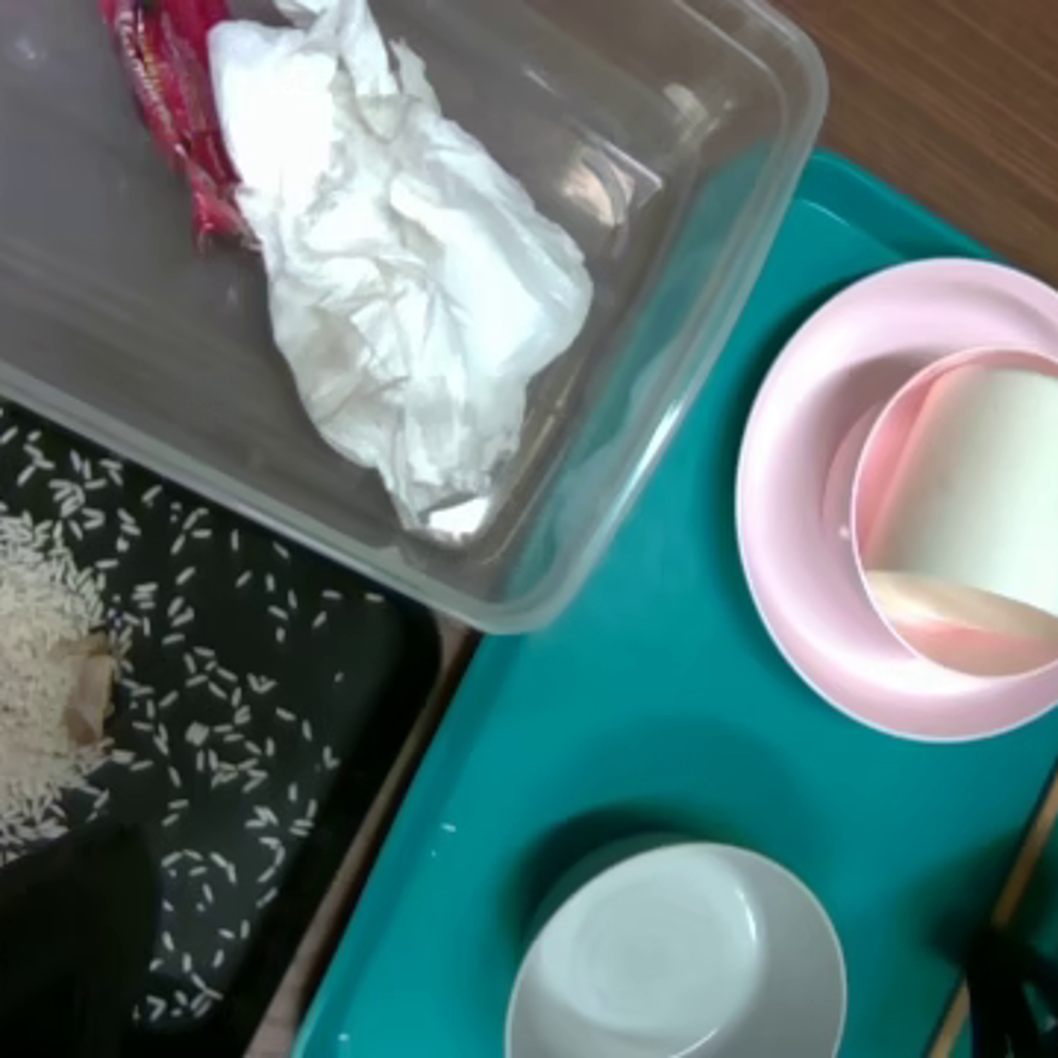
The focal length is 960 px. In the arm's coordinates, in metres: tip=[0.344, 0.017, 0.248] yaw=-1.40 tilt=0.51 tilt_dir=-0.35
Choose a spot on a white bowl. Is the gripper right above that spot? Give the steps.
White bowl: pixel (683, 965)
Going straight down, the gripper lands at: (423, 611)
Error right in the picture ≈ 0.099 m
Error up in the picture ≈ -0.139 m
Picture right, in the arm's axes = (cos(yaw), sin(yaw)) = (cos(-1.40), sin(-1.40)) = (0.170, -0.985)
Picture up, in the arm's axes = (-sin(yaw), cos(yaw)) = (0.985, 0.170)
Move = error right · picture right + error up · picture up = 0.099 · (0.170, -0.985) + (-0.139) · (0.985, 0.170) = (-0.120, -0.121) m
New position = tip + move = (0.344, 0.017) + (-0.120, -0.121) = (0.224, -0.104) m
Length of the move = √((-0.120)² + (-0.121)²) = 0.170 m
Lined up (within 0.02 m)? 0.170 ≥ 0.02, so no
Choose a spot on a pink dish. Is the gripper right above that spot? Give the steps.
Pink dish: pixel (930, 310)
Going straight down, the gripper lands at: (423, 611)
Error right in the picture ≈ 0.194 m
Error up in the picture ≈ 0.118 m
Picture right, in the arm's axes = (cos(yaw), sin(yaw)) = (cos(-1.40), sin(-1.40)) = (0.170, -0.985)
Picture up, in the arm's axes = (-sin(yaw), cos(yaw)) = (0.985, 0.170)
Move = error right · picture right + error up · picture up = 0.194 · (0.170, -0.985) + 0.118 · (0.985, 0.170) = (0.149, -0.171) m
New position = tip + move = (0.344, 0.017) + (0.149, -0.171) = (0.493, -0.154) m
Length of the move = √(0.149² + (-0.171)²) = 0.227 m
Lined up (within 0.02 m)? 0.227 ≥ 0.02, so no
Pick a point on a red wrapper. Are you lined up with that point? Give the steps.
Red wrapper: pixel (154, 72)
Going straight down, the gripper lands at: (423, 611)
Error right in the picture ≈ -0.083 m
Error up in the picture ≈ 0.162 m
Picture right, in the arm's axes = (cos(yaw), sin(yaw)) = (cos(-1.40), sin(-1.40)) = (0.170, -0.985)
Picture up, in the arm's axes = (-sin(yaw), cos(yaw)) = (0.985, 0.170)
Move = error right · picture right + error up · picture up = -0.083 · (0.170, -0.985) + 0.162 · (0.985, 0.170) = (0.145, 0.109) m
New position = tip + move = (0.344, 0.017) + (0.145, 0.109) = (0.489, 0.126) m
Length of the move = √(0.145² + 0.109²) = 0.181 m
Lined up (within 0.02 m)? 0.181 ≥ 0.02, so no
